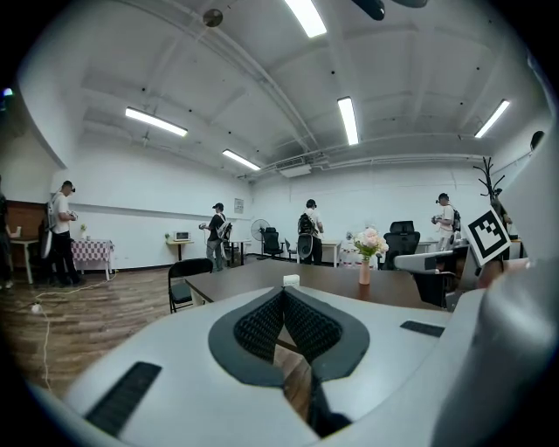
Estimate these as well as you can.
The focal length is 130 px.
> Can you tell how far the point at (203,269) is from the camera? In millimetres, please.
1144 mm.
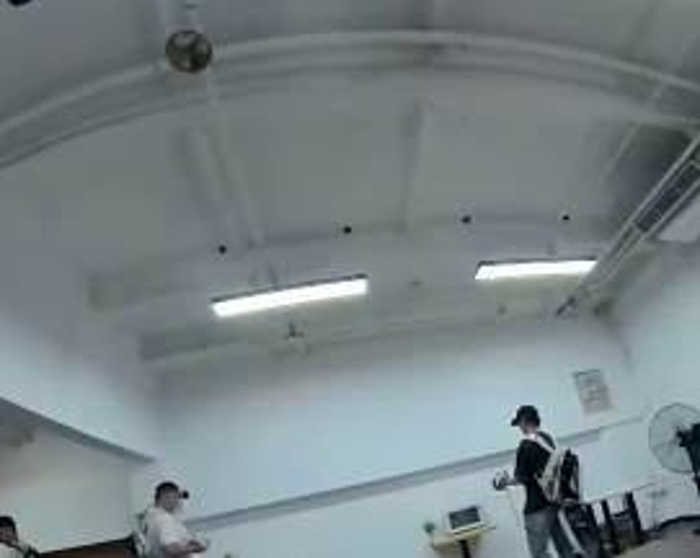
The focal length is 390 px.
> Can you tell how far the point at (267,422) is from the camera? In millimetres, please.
3872 mm.
